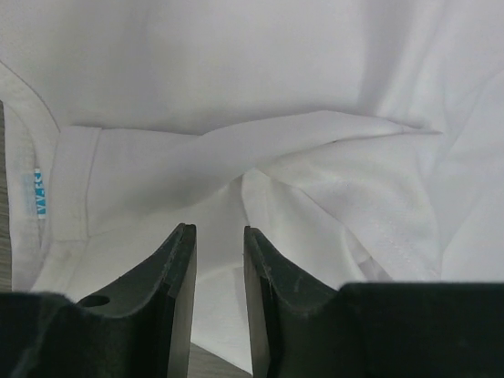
**Suppose the small blue label @ (x=40, y=194) were carried across to the other side of the gripper. Would the gripper then be to the right of it, as the camera sees it?**
No

**Turned upside down, would this picture show the small blue label @ (x=40, y=194) on the gripper's right?**
Yes

